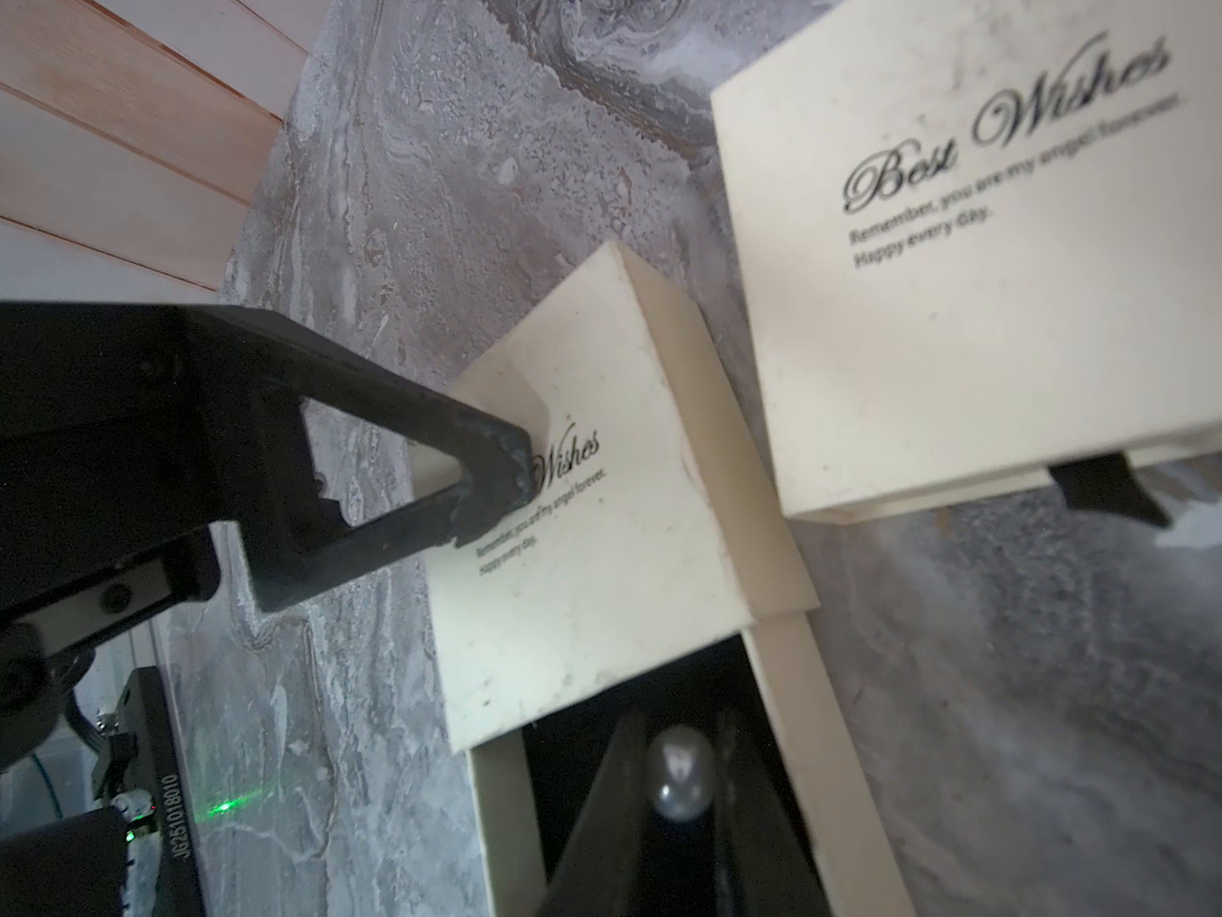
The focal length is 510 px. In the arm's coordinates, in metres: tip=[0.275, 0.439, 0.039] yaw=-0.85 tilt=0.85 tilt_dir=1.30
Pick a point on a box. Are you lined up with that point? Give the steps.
Box: at (1093, 224)
Spot straight below the gripper: (744, 716)
Offset right in the image ≈ 0.068 m
Offset up in the image ≈ 0.070 m
Image right, in the arm's axes = (cos(yaw), sin(yaw)) = (cos(-0.85), sin(-0.85)) = (0.660, -0.751)
Image up, in the arm's axes = (-sin(yaw), cos(yaw)) = (0.751, 0.660)
Move = offset right × image right + offset up × image up = 0.068 × (0.660, -0.751) + 0.070 × (0.751, 0.660) = (0.097, -0.005) m
Target = tip + move = (0.275, 0.439) + (0.097, -0.005) = (0.372, 0.434) m
Distance to move = √(0.097² + (-0.005)²) = 0.097 m
Lined up (within 0.02 m)? 0.097 ≥ 0.02, so no
